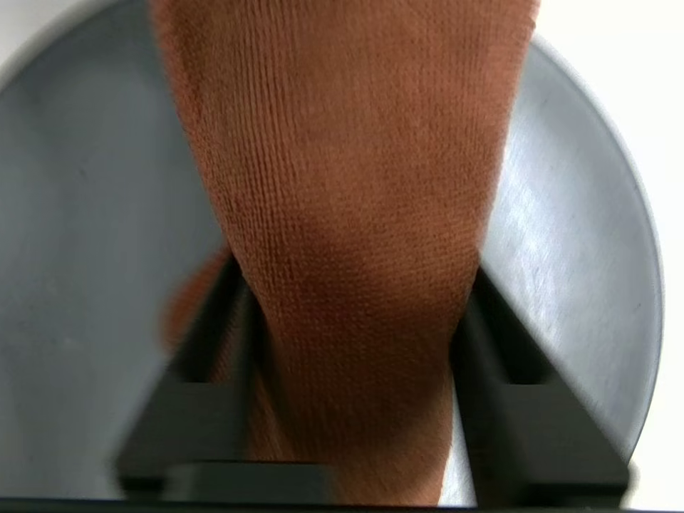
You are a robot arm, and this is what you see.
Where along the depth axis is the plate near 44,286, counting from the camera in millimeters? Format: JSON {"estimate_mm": 149}
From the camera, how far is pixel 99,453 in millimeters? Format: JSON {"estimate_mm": 157}
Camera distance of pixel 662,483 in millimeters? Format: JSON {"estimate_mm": 213}
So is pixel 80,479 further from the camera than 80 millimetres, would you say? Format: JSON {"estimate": true}
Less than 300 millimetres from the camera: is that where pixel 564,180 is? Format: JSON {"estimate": true}
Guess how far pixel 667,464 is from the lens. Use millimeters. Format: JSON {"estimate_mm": 213}
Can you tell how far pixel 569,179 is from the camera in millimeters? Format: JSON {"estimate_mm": 182}
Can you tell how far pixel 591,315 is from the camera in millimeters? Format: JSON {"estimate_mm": 187}
